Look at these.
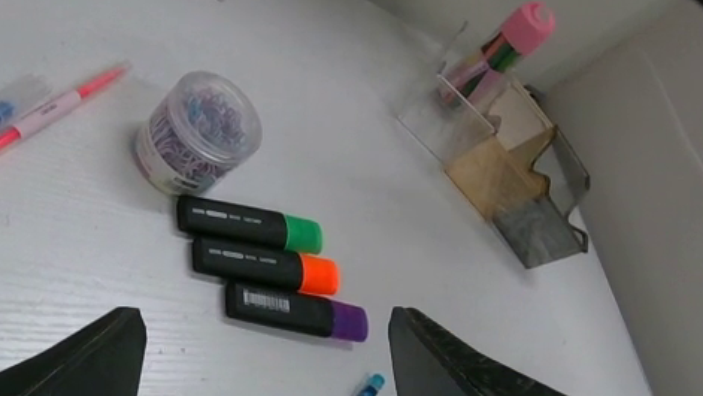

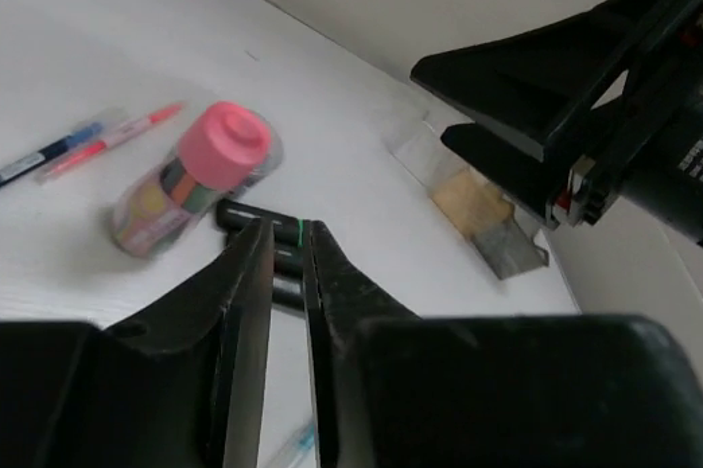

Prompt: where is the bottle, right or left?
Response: Left

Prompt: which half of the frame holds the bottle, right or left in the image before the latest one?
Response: Right

